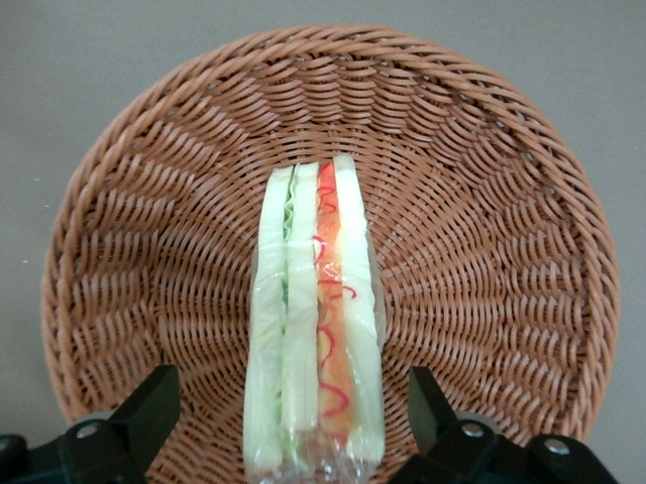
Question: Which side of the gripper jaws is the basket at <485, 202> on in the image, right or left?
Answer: right

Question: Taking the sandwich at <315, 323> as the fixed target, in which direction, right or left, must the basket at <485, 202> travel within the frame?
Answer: left

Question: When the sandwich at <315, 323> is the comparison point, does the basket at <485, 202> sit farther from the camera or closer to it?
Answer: farther

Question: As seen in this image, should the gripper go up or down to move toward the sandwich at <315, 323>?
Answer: up

